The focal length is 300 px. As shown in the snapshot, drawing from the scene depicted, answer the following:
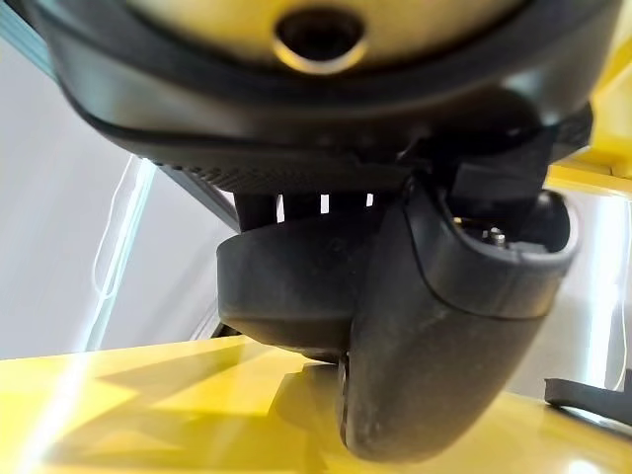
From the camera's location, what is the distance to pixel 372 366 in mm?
71

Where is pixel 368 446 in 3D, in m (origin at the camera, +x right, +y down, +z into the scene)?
(0.010, 0.051, 0.077)

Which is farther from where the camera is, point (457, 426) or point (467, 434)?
point (467, 434)

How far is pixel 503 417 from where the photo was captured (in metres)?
0.13

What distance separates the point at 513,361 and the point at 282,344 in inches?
2.60

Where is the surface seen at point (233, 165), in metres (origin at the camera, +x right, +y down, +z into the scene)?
(-0.020, -0.018, 0.064)

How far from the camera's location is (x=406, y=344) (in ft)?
0.21

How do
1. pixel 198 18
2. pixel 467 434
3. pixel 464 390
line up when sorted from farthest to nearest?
1. pixel 467 434
2. pixel 464 390
3. pixel 198 18

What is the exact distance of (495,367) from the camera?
0.06m

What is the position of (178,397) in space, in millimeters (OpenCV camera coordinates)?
(-57, 56, 113)

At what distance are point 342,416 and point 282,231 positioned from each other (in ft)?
0.18

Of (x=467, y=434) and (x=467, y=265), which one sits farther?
(x=467, y=434)

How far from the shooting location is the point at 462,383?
6.5 centimetres

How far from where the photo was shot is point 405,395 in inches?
2.68

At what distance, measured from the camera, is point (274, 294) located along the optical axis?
0.09 metres

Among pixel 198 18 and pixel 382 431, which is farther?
pixel 382 431

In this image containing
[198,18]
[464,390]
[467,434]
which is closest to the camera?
[198,18]

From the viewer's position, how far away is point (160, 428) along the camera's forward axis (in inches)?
3.65

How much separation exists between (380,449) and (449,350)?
36 millimetres

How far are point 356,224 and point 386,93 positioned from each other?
1.42 inches

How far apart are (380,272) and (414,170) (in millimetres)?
23

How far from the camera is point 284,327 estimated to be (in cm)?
9.2
